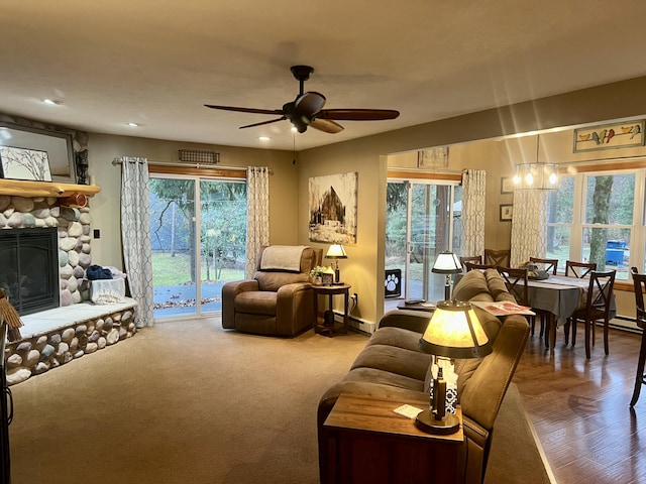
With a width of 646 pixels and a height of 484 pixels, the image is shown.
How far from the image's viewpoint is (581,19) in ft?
7.16

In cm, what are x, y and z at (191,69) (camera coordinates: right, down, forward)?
(-91, -119, 301)

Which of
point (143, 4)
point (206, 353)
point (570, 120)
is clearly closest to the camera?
point (143, 4)

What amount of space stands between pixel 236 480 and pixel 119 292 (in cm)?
371

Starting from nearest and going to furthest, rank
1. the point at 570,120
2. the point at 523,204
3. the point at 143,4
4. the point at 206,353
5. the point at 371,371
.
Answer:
1. the point at 143,4
2. the point at 371,371
3. the point at 570,120
4. the point at 206,353
5. the point at 523,204

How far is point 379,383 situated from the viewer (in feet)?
8.45

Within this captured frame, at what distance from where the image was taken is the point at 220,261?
662 cm

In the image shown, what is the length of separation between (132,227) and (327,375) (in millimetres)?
3355

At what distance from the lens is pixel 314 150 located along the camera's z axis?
6.60 m

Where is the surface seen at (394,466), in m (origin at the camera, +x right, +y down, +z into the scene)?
(0.32, 1.00, 1.94)

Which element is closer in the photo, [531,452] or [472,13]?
[472,13]

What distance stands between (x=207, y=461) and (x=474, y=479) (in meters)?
1.64

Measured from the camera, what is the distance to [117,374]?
4.20 m

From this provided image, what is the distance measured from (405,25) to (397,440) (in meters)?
2.03

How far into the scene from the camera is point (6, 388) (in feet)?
6.34

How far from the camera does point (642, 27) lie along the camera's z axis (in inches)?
89.7

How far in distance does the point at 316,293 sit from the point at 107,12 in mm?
4041

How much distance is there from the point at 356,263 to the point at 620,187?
3872 mm

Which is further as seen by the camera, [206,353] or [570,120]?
[206,353]

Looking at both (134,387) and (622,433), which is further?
(134,387)

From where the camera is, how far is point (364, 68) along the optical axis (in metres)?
2.96

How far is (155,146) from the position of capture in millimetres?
5977

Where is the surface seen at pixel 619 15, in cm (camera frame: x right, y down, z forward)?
(146, -111, 214)
